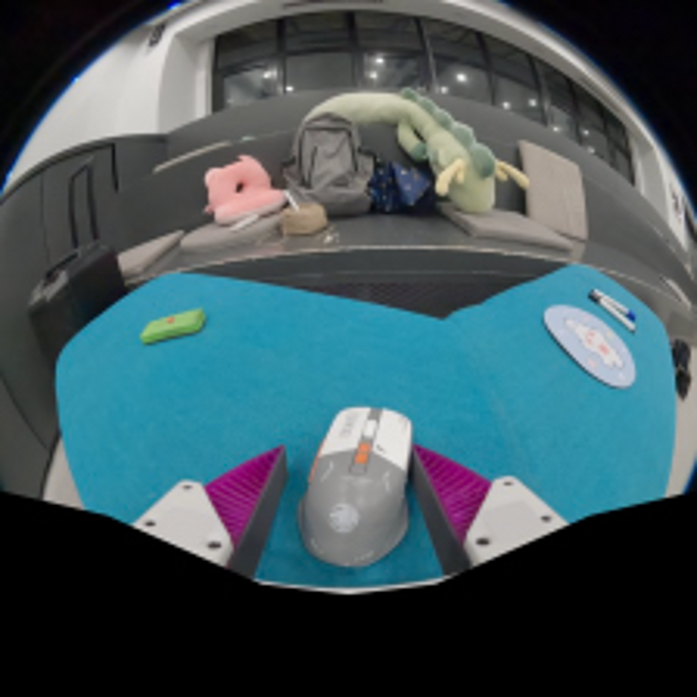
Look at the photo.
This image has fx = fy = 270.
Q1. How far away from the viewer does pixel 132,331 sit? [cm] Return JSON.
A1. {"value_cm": 37.4}

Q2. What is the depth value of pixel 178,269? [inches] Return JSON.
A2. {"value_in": 25.2}

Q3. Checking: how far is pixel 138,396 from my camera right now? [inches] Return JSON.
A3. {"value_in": 9.9}

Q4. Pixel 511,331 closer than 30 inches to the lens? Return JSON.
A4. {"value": true}

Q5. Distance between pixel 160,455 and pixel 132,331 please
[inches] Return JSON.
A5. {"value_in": 12.2}

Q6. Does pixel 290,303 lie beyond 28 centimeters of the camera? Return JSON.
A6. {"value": true}

